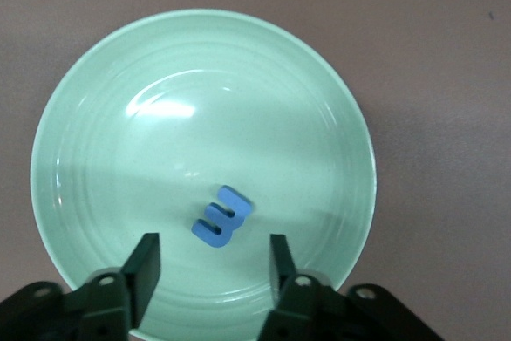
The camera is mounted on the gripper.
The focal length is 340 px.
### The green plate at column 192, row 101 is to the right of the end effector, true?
No

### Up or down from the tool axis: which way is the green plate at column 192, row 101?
For pointing at the green plate at column 192, row 101, the required vertical shift in the gripper's own frame is up.

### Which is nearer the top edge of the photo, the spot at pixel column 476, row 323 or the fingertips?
The fingertips are nearer the top of the photo than the spot at pixel column 476, row 323.

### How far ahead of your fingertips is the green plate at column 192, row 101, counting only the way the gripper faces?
The along-axis distance from the fingertips to the green plate at column 192, row 101 works out to 5.5 cm.

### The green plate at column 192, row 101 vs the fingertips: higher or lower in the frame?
In the frame, the green plate at column 192, row 101 appears higher than the fingertips.

